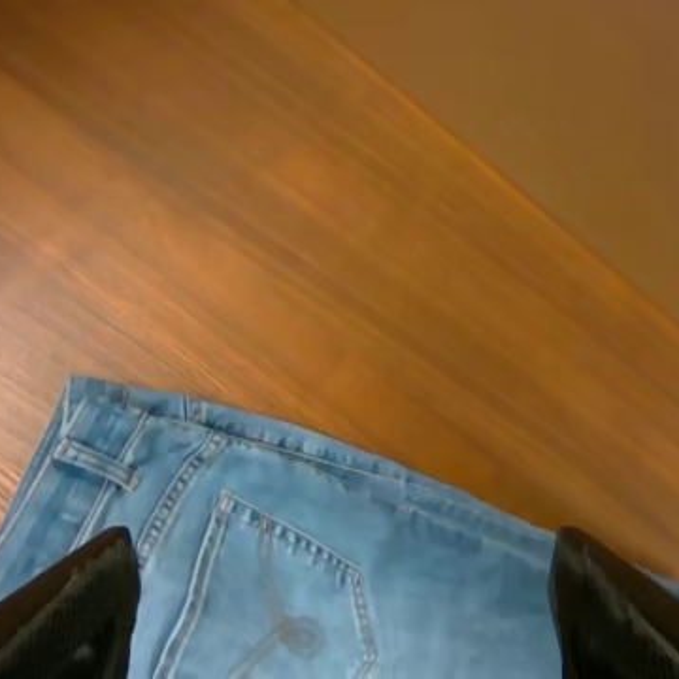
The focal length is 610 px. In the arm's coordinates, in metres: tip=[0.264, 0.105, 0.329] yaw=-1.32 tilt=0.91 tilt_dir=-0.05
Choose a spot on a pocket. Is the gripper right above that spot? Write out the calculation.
Pocket: at (276, 615)
Where the gripper would land: (158, 583)
Error right in the picture ≈ 0.080 m
Error up in the picture ≈ -0.019 m
Picture right, in the arm's axes = (cos(yaw), sin(yaw)) = (cos(-1.32), sin(-1.32)) = (0.248, -0.969)
Picture up, in the arm's axes = (-sin(yaw), cos(yaw)) = (0.969, 0.248)
Move = error right · picture right + error up · picture up = 0.080 · (0.248, -0.969) + (-0.019) · (0.969, 0.248) = (0.001, -0.082) m
New position = tip + move = (0.264, 0.105) + (0.001, -0.082) = (0.265, 0.023) m
Distance to move = √(0.001² + (-0.082)²) = 0.082 m
Lined up (within 0.02 m)? 0.082 ≥ 0.02, so no
